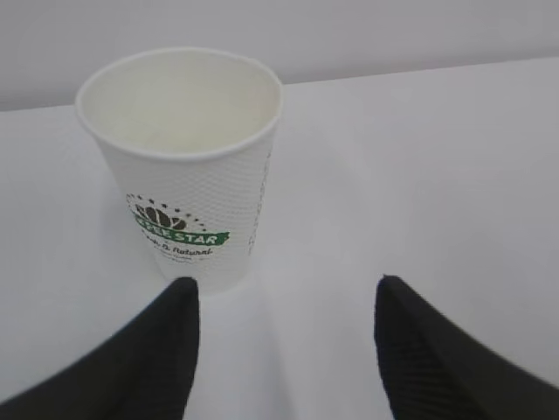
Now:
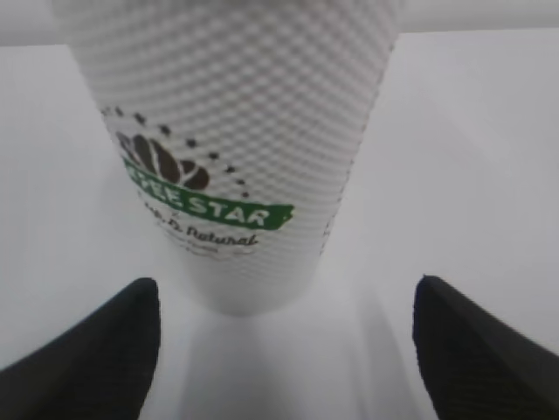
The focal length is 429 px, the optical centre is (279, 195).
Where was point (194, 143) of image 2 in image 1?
[178, 210]
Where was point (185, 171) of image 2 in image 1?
[173, 222]
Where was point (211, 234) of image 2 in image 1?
[187, 250]
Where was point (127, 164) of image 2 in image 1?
[137, 217]
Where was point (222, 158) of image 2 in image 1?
[192, 215]
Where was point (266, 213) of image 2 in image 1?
[215, 237]
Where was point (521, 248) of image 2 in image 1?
[372, 237]
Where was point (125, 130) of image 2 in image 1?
[141, 204]
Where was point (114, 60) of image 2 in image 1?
[142, 180]
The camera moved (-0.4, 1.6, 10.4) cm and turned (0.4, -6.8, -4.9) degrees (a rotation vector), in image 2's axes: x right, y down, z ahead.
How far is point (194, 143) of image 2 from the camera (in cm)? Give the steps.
In image 1: (178, 210)
Lens distortion: small
With the camera's turn undone = (178, 210) rotated by (-0.4, 6.8, 4.9) degrees = (229, 206)
Parallax in y = 206 - 143 = 63 px
Pixels from centre = 206 - 195 = 11 px
Depth = (focal length * move down - pixels from centre * move ahead) / parallax = (429 * 1.6 - 11 * 10.4) / 63 = (686.4 - 114.4) / 63 = 572 / 63 = 9.1 cm
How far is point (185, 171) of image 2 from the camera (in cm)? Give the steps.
In image 1: (173, 222)
Lens distortion: small
With the camera's turn undone = (173, 222) rotated by (-0.4, 6.8, 4.9) degrees = (224, 218)
Parallax in y = 218 - 171 = 47 px
Pixels from centre = 218 - 195 = 23 px
Depth = (focal length * move down - pixels from centre * move ahead) / parallax = (429 * 1.6 - 23 * 10.4) / 47 = (686.4 - 239.2) / 47 = 447.2 / 47 = 9.5 cm
